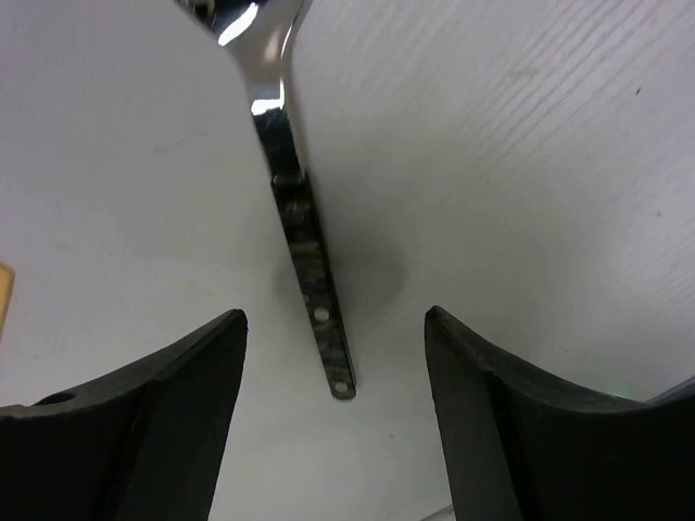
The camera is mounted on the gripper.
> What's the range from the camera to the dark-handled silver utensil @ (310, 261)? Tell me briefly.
Roughly 15.8 cm.
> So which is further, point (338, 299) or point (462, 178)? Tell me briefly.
Point (338, 299).
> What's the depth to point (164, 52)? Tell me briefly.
It's 12.8 cm away.
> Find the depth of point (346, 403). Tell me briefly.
It's 21.5 cm away.
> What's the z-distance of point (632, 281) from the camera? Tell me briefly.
Roughly 16.3 cm from the viewpoint.
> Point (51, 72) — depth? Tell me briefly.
13.3 cm from the camera.
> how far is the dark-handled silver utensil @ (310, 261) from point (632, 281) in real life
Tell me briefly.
Just about 12.4 cm.
